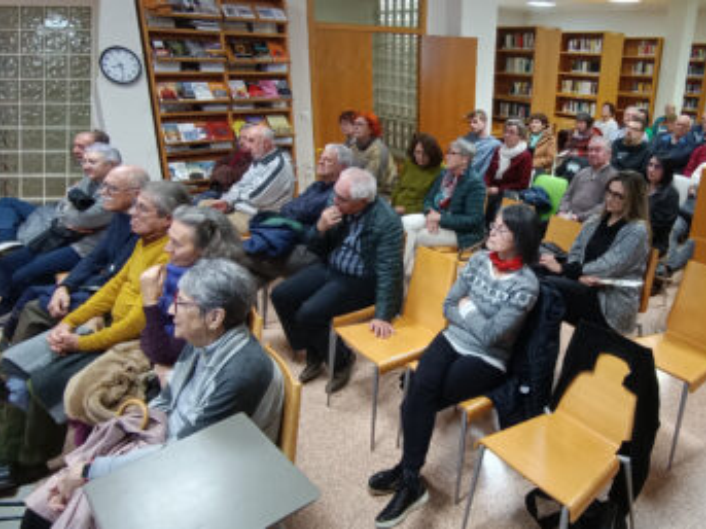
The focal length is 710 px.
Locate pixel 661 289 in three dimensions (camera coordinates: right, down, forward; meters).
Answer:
(2.06, 0.17, 5.06)

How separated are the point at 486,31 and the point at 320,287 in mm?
5319

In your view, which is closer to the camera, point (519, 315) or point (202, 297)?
point (202, 297)

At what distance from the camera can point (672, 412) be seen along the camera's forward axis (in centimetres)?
340

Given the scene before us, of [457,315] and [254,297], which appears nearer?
[254,297]

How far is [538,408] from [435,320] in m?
0.71

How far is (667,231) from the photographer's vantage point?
479cm

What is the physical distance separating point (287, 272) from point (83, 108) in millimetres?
2530

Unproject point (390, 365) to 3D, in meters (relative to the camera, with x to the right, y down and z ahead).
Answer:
(0.14, 0.40, 2.85)

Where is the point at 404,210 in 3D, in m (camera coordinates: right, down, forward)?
(0.34, -0.38, 5.05)

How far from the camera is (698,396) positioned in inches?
142

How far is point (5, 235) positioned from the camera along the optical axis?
4.12 meters

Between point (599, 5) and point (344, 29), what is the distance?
722 centimetres

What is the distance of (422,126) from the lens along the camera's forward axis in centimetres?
794

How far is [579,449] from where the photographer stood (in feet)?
7.52

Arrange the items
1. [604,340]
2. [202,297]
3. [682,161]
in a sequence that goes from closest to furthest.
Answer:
1. [202,297]
2. [604,340]
3. [682,161]

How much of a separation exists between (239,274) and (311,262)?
193cm

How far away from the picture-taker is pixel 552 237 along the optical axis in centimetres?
413

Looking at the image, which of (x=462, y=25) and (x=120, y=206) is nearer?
(x=120, y=206)

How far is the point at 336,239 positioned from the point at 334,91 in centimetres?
385

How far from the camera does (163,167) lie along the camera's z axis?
5.64 m

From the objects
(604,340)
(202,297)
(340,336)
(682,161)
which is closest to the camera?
(202,297)

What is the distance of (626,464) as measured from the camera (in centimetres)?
223
